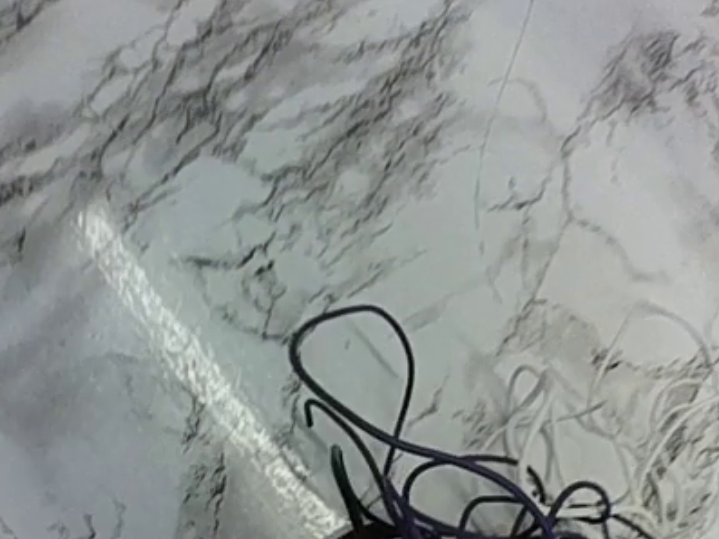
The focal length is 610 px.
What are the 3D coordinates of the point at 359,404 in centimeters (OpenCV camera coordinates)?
(0.0, 4.4, 19.5)

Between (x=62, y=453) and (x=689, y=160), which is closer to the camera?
(x=62, y=453)

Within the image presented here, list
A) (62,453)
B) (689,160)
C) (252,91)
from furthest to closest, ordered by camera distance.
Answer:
(689,160) > (252,91) > (62,453)

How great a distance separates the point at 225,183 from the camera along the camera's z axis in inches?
8.18

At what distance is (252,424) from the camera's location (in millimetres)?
185

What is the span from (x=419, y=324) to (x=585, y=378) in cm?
6.9

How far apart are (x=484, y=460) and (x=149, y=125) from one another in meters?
0.167

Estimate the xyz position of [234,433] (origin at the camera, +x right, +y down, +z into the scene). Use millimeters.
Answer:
(-39, 51, 183)

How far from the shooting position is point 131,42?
21.7 centimetres

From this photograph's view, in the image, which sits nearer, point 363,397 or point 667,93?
point 363,397

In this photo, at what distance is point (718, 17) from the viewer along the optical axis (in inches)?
12.42

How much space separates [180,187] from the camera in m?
0.204

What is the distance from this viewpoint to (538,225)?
0.760ft

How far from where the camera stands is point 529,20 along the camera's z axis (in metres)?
0.268

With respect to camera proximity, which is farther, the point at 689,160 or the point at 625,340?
the point at 689,160

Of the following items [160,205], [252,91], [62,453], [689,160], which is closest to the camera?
[62,453]

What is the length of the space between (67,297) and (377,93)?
0.137m

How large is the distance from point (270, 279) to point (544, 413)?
0.107 meters

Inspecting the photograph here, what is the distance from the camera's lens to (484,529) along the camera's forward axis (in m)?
0.190

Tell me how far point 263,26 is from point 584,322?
0.172 meters

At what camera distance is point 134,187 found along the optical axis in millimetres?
200

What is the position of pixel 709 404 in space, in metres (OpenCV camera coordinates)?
(0.149, 0.056, 0.226)

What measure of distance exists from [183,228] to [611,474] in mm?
178
